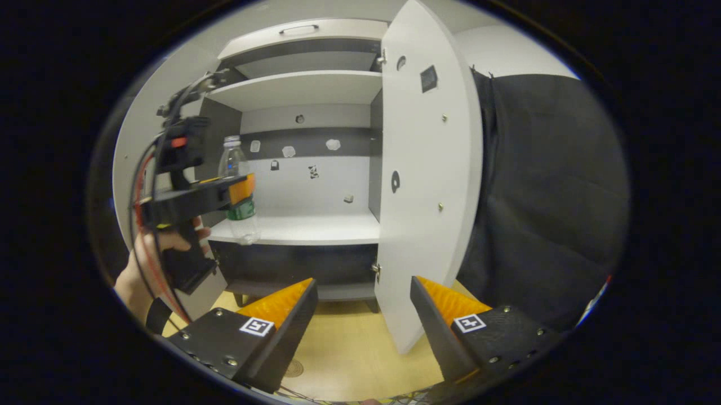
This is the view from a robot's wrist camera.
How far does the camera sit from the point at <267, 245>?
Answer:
66.7 cm
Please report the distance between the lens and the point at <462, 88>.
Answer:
10.3 cm
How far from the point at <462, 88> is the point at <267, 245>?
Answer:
80.1 cm
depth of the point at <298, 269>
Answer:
55.1 cm
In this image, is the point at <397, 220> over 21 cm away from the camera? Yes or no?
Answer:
yes
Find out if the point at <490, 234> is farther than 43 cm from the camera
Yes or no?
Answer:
yes
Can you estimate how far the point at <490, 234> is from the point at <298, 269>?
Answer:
96.5 cm
